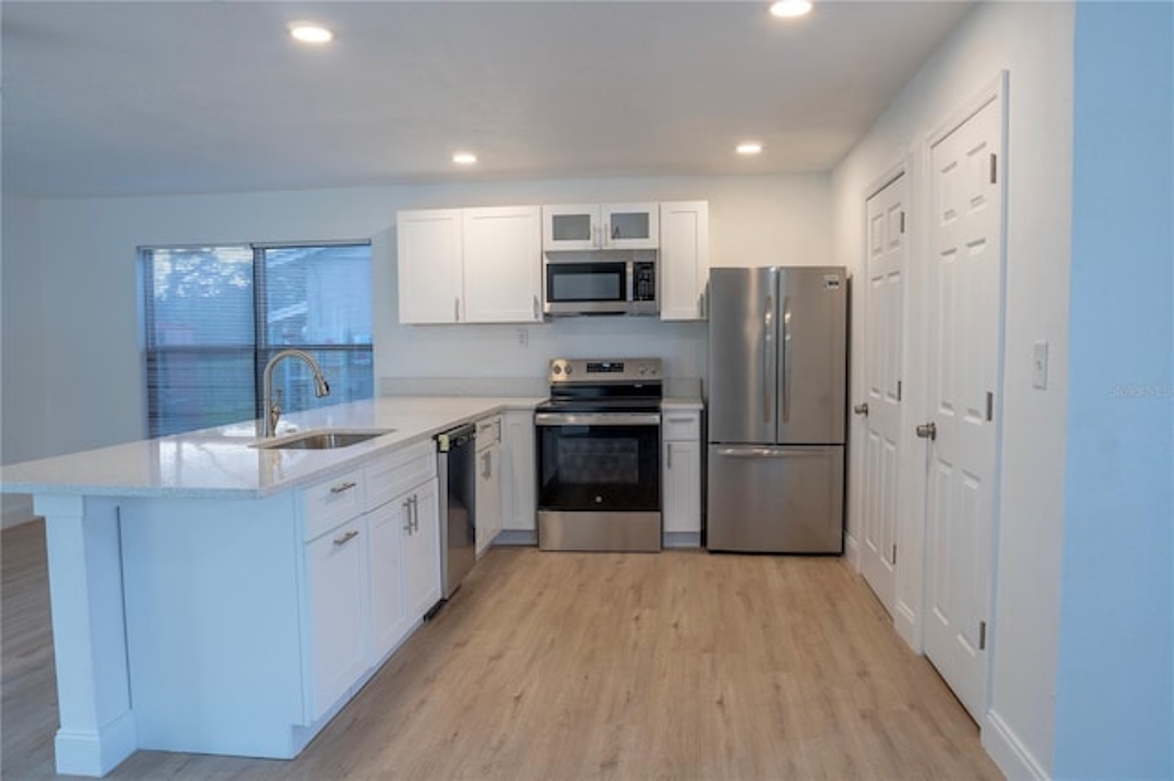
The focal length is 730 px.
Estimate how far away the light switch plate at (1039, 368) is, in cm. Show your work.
Edges: (1041, 340), (1039, 390)
Actual size: about 12.7 cm
Apparent size = sqrt((1041 - 1039)^2 + (390 - 340)^2) = 50 px
Distance from the camera = focal length * actual size / apparent size = 730 * 12.7 / 50 = 185.4 cm
